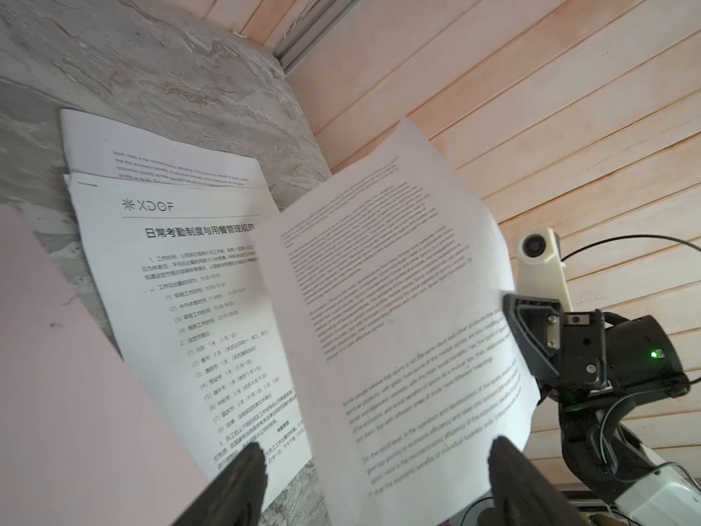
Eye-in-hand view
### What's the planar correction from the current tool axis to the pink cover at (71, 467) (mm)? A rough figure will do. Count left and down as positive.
[186, 91]

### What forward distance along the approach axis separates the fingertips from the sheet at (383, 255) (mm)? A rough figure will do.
170

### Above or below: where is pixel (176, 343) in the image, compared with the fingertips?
above

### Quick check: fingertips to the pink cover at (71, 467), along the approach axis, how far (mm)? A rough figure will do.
60

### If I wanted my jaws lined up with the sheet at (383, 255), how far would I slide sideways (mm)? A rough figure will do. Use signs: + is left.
-9

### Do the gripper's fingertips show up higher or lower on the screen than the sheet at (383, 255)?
lower

